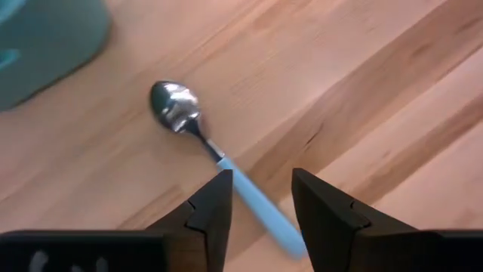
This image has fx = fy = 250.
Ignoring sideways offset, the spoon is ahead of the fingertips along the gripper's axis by 6.6 centimetres.
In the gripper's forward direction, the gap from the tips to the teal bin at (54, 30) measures 3.9 centimetres.
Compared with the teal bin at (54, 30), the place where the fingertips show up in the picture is lower.
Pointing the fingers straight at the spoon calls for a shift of 5.6 centimetres to the left and 1.9 centimetres up.
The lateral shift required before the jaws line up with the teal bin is 10.7 centimetres to the left.
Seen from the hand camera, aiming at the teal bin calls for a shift up.
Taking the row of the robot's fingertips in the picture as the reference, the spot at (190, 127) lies above it.
